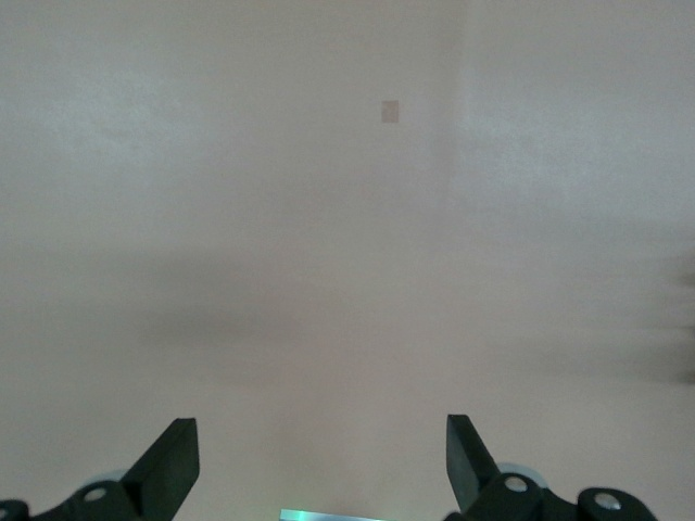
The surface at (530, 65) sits 57.1 centimetres from the camera.
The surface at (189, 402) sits 64.9 centimetres from the camera.
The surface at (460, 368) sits 63.9 centimetres from the camera.
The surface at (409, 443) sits 65.7 centimetres from the camera.
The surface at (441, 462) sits 66.1 centimetres from the camera.
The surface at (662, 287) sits 61.8 centimetres from the camera.
